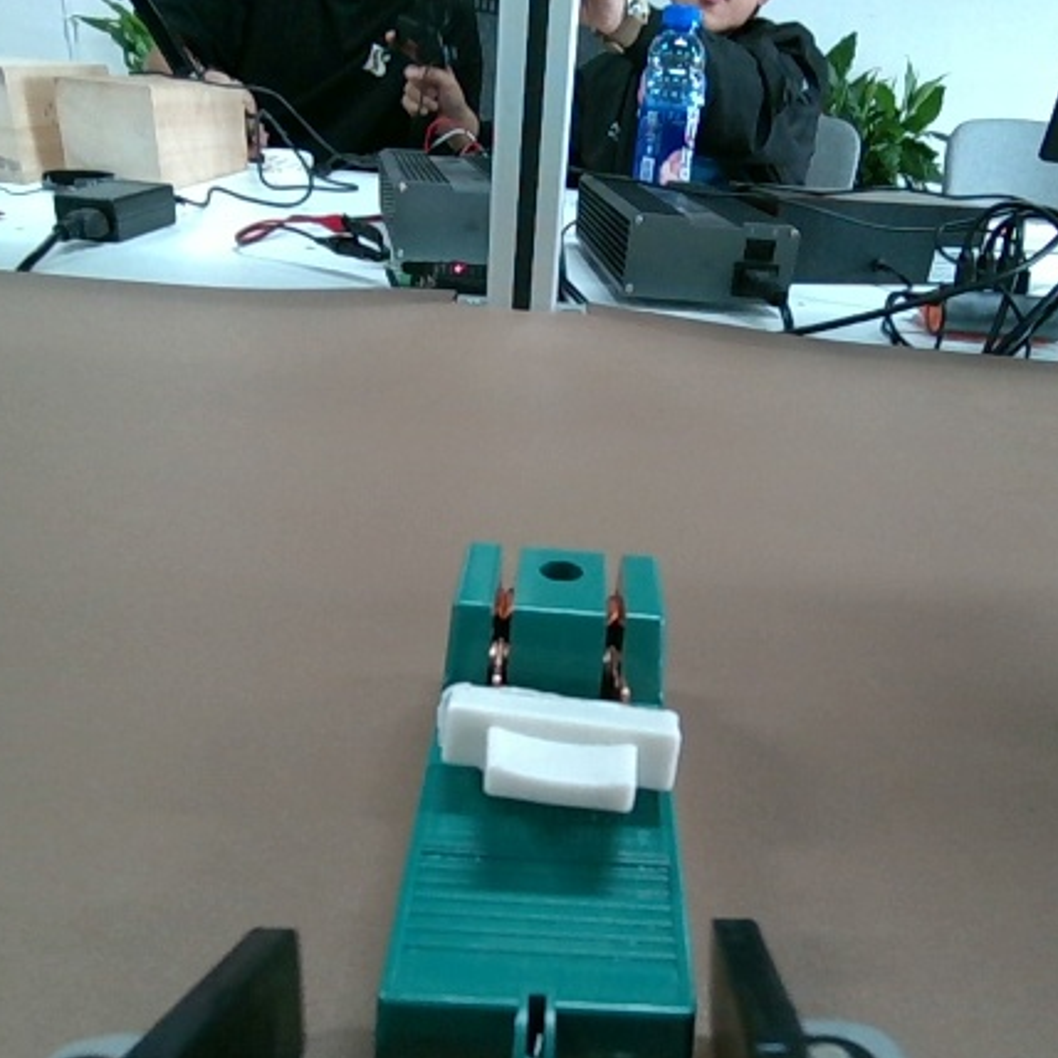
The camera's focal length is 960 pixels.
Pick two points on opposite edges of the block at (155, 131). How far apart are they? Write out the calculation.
True size ≈ 19.1 cm
Endpoints: (60, 131), (245, 131)
Apparent size = 245 − 60 = 185 px
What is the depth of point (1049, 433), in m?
0.448
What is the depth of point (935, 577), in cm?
30.6
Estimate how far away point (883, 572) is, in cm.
30.7
